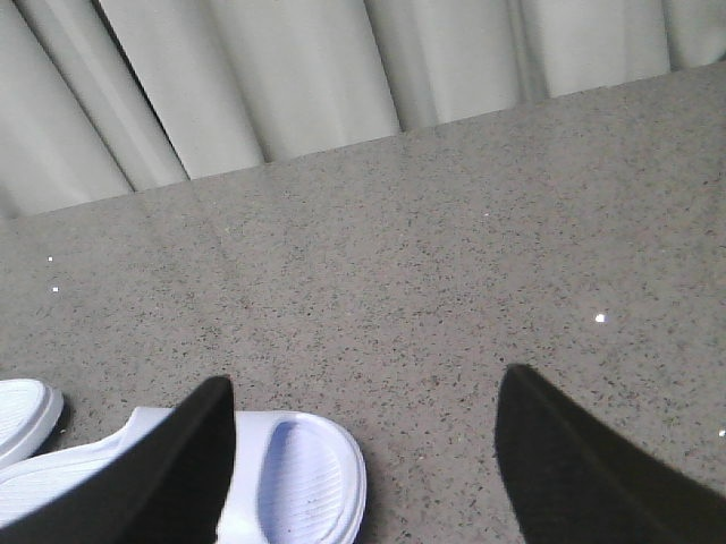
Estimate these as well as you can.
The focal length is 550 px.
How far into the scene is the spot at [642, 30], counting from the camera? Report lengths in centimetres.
That's 57.5 cm.

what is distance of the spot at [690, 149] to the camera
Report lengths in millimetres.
About 471 mm.

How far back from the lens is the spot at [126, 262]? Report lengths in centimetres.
Estimated at 55.7 cm.

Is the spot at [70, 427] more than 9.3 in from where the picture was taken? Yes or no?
yes

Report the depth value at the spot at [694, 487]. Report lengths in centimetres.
Roughly 7.1 cm from the viewpoint.

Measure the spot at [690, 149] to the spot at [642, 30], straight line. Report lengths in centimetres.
Somewhere around 17.7 cm.

